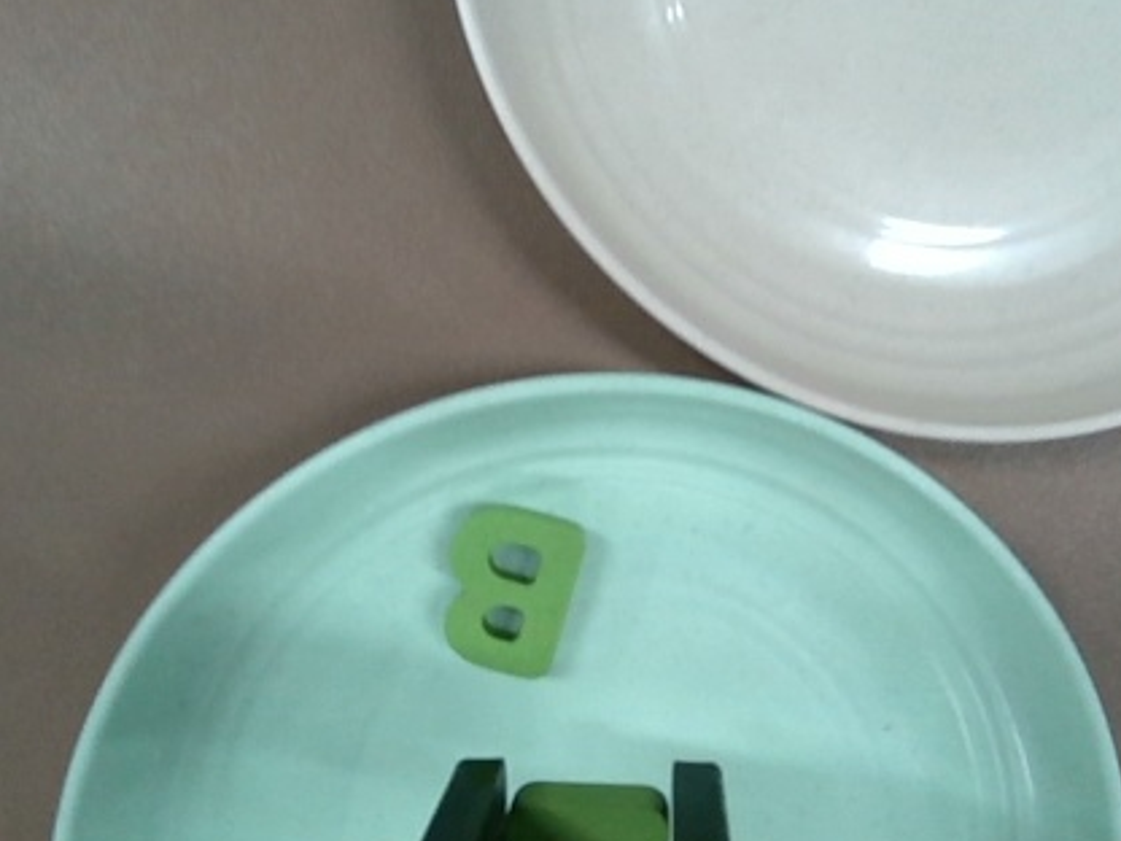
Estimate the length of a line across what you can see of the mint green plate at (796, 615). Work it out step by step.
Physical size: about 17.7 cm
Opposite edges: (121, 652), (1098, 702)
Size in pixels = sqrt((1098 - 121)^2 + (702 - 652)^2) = 978 px
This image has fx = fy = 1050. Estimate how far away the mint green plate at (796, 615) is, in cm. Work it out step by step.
Distance = focal length * physical size / size in pixels = 1050 * 17.7 / 978 = 19.0 cm
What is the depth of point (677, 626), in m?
0.210
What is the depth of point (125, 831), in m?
0.189
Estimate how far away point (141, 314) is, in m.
0.203
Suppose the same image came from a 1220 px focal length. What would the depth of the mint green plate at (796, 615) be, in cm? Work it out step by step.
Distance = focal length * physical size / size in pixels = 1220 * 17.7 / 978 = 22.1 cm
